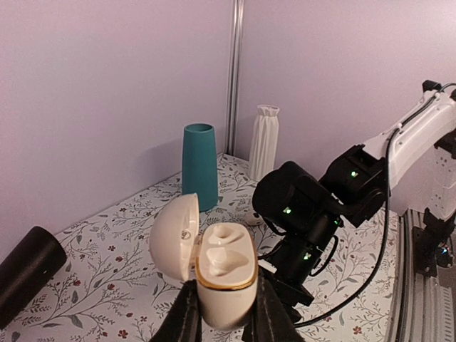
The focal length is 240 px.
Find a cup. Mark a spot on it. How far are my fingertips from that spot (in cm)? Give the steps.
Where the fingertips would meet: at (226, 290), depth ≈ 9.4 cm
Cup: at (199, 165), depth ≈ 57.1 cm
Ahead = object depth - fingertip depth = 57.1 - 9.4 = 47.7 cm
Right of the fingertips ≈ -6.2 cm
Down from the fingertips ≈ -5.7 cm
Distance = √(ahead² + right² + down²) = √(47.7² + (-6.2)² + (-5.7)²) = 48.4 cm
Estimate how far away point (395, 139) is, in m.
0.26
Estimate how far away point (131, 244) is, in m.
0.49
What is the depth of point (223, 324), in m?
0.07
